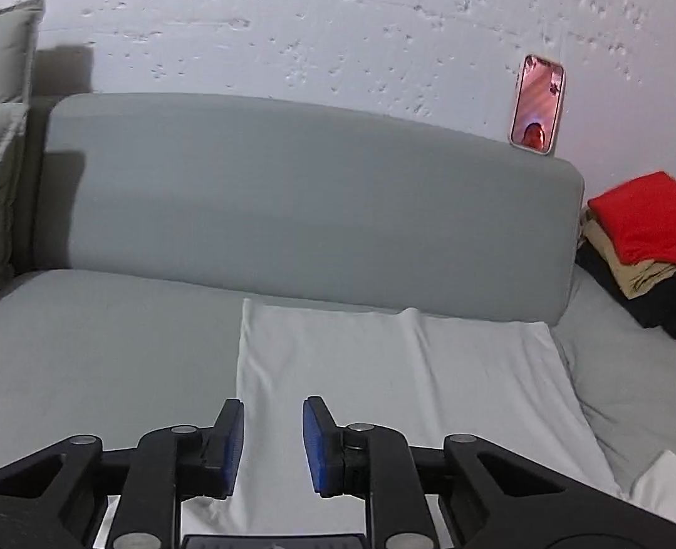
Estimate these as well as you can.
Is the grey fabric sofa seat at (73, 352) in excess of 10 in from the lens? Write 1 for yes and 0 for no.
1
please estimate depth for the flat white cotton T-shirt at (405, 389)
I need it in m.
Looks like 0.494 m.
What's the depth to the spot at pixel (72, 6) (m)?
Looks like 0.601 m.
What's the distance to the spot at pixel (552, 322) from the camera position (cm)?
About 66.0 cm.
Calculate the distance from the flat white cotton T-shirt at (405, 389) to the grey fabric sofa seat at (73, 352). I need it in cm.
~37.1 cm
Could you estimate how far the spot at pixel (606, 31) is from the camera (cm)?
61.6 cm or so.
